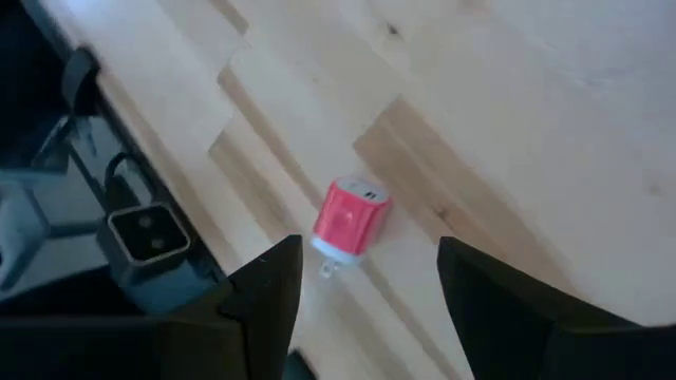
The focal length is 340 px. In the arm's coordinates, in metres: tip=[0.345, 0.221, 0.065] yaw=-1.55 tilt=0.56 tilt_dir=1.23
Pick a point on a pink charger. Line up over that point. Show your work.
Pink charger: at (351, 220)
Going straight down, the gripper lands at: (433, 208)
Offset right in the picture ≈ -0.031 m
Offset up in the picture ≈ -0.003 m
Picture right, in the arm's axes = (cos(yaw), sin(yaw)) = (cos(-1.55), sin(-1.55)) = (0.021, -1.000)
Picture up, in the arm's axes = (-sin(yaw), cos(yaw)) = (1.000, 0.021)
Move = offset right * picture right + offset up * picture up = -0.031 * (0.021, -1.000) + (-0.003) * (1.000, 0.021) = (-0.004, 0.031) m
New position = tip + move = (0.345, 0.221) + (-0.004, 0.031) = (0.341, 0.252) m
Distance to move = sqrt((-0.004)^2 + 0.031^2) = 0.031 m
Lined up to begin with (within 0.02 m)? 0.031 >= 0.02, so no
